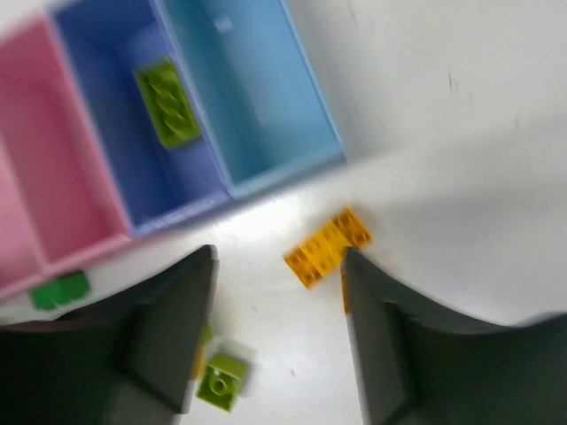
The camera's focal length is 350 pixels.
Operator: If someone behind the camera can't find the yellow-orange lego at pixel (315, 257), should I say check to the left or right of the lime green brick at pixel (175, 126)?
Robot: Right.
Operator: For the lime green brick at pixel (175, 126) to switch to the other side of the gripper, must it move left or right in the camera's view?
Robot: Right.
Operator: Is a right pan the correct fix for the dark blue bin at pixel (112, 37) being off-centre?
Robot: No.
